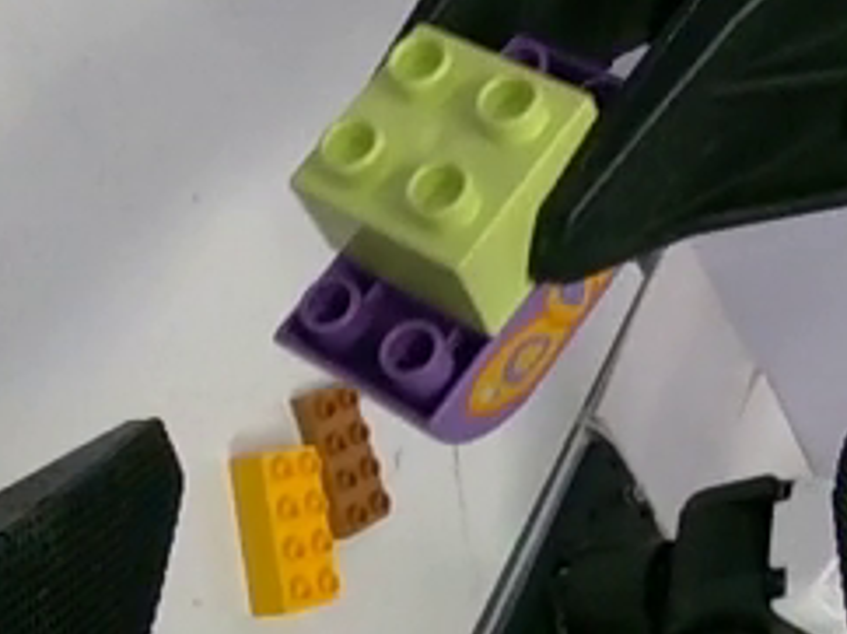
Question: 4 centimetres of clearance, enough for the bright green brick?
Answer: Yes.

